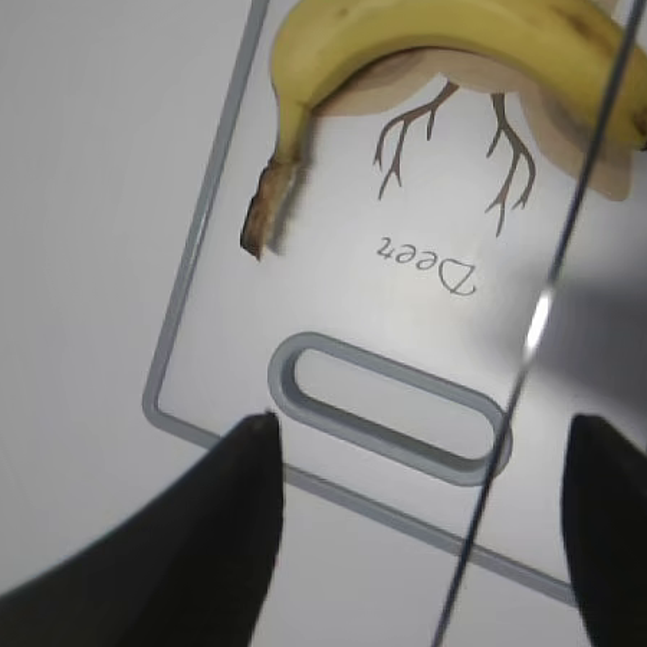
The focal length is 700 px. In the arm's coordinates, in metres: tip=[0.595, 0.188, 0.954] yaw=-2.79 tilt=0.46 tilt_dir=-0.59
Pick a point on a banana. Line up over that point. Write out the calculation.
Banana: at (498, 7)
Where the gripper would land: (535, 364)
Gap right in the image: about -0.011 m
Gap up in the image: about 0.134 m
Image right, in the arm's axes = (cos(yaw), sin(yaw)) = (cos(-2.79), sin(-2.79)) = (-0.939, -0.344)
Image up, in the arm's axes = (-sin(yaw), cos(yaw)) = (0.344, -0.939)
Move = gap right * image right + gap up * image up = -0.011 * (-0.939, -0.344) + 0.134 * (0.344, -0.939) = (0.056, -0.122) m
Goal = tip + move = (0.595, 0.188) + (0.056, -0.122) = (0.651, 0.066) m
Length of the move = sqrt(0.056^2 + (-0.122)^2) = 0.134 m
Lined up before moving (within 0.02 m)? 0.134 >= 0.02, so no
